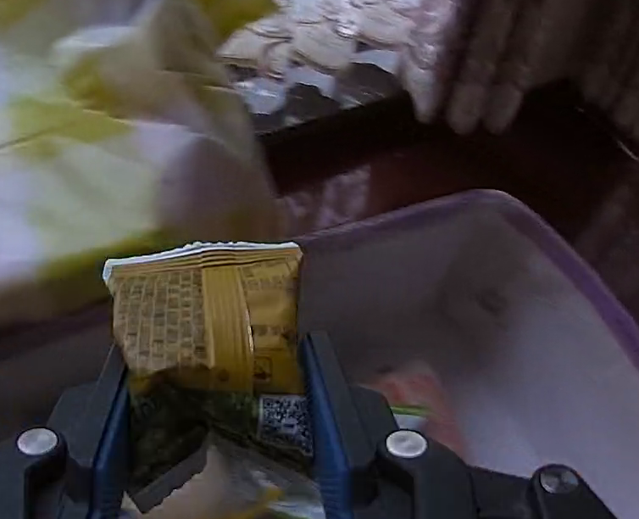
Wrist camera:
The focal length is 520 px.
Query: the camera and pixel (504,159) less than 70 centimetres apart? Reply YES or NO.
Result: NO
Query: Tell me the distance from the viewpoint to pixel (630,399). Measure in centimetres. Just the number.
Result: 24.2
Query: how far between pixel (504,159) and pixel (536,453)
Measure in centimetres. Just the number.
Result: 112.2
